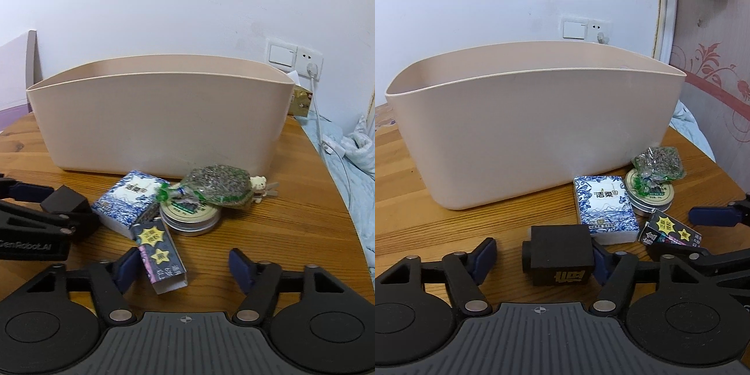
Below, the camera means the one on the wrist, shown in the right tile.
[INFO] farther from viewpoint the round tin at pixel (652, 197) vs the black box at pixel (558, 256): round tin
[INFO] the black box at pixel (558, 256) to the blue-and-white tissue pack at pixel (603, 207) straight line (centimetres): 6.6
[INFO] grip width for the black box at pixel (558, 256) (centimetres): 4.3
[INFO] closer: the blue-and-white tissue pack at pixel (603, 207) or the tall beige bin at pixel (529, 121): tall beige bin
